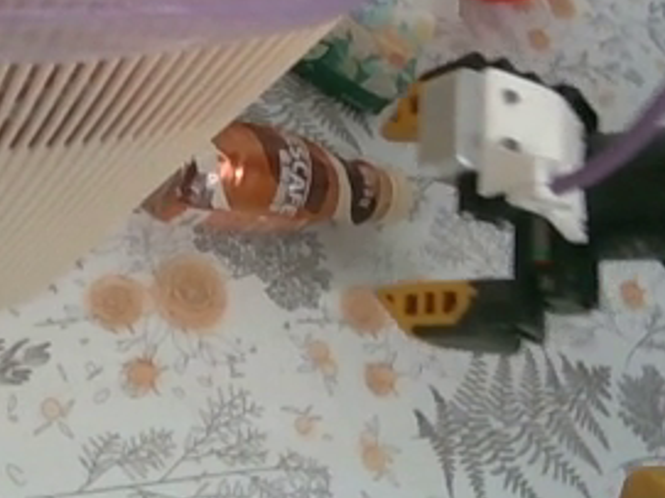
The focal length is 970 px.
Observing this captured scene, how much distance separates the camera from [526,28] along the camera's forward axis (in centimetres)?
74.4

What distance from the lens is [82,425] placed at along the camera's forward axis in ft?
1.455

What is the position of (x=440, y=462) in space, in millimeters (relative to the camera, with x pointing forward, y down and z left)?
(544, 113, -55)

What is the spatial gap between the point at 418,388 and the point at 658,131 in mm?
203

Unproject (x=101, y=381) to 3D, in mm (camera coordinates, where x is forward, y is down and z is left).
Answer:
(456, 63, 110)

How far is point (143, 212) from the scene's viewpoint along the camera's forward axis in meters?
0.505

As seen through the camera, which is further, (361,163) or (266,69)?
(361,163)

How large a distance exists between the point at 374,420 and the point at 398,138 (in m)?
0.150

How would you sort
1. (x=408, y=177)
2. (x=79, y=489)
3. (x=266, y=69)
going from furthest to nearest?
1. (x=408, y=177)
2. (x=79, y=489)
3. (x=266, y=69)

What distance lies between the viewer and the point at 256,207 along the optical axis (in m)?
0.487

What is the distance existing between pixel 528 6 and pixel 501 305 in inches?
15.62

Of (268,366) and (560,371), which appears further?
(560,371)

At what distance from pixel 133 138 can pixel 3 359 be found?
0.200 meters

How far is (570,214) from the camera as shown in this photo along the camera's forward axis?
0.418 meters

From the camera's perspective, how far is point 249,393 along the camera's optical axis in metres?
0.497

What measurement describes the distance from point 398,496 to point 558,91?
0.222 meters

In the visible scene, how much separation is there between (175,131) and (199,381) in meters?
0.223

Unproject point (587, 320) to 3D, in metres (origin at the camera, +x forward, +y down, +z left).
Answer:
(0.649, 0.043, -0.158)

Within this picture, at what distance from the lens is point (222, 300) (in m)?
0.510

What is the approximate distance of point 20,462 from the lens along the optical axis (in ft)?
1.382

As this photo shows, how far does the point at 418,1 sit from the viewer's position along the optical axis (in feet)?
1.892

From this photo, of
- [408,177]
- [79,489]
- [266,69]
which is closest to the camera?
[266,69]
